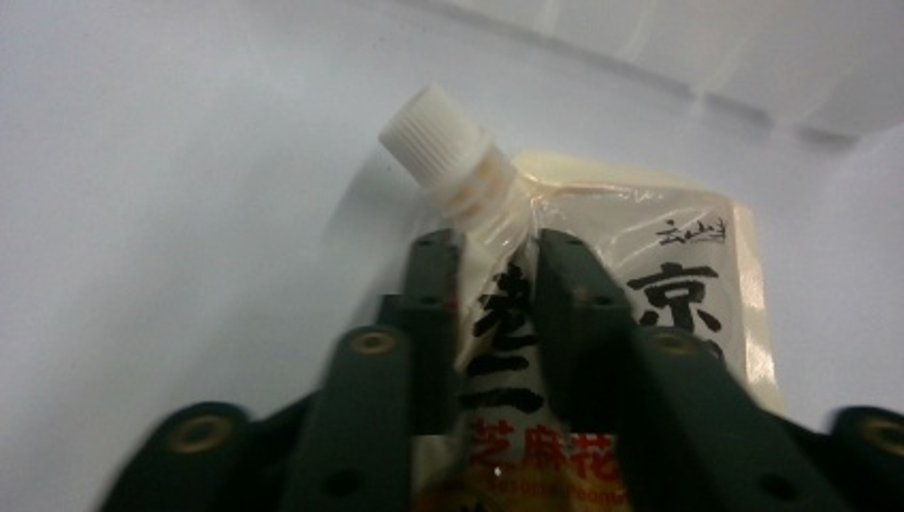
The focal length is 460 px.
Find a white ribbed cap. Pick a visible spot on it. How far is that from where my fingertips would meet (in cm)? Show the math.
Where the fingertips would meet: at (491, 287), depth ≈ 11.4 cm
White ribbed cap: at (438, 144), depth ≈ 8.7 cm
Ahead = object depth − fingertip depth = 8.7 − 11.4 = -2.7 cm
Right of the fingertips ≈ -1.2 cm
Down from the fingertips ≈ -2.8 cm
Distance = √(ahead² + right² + down²) = √((-2.7)² + (-1.2)² + (-2.8)²) = 4.1 cm
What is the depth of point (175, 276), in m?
0.106
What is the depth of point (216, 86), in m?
0.126
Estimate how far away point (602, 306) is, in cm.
6.9
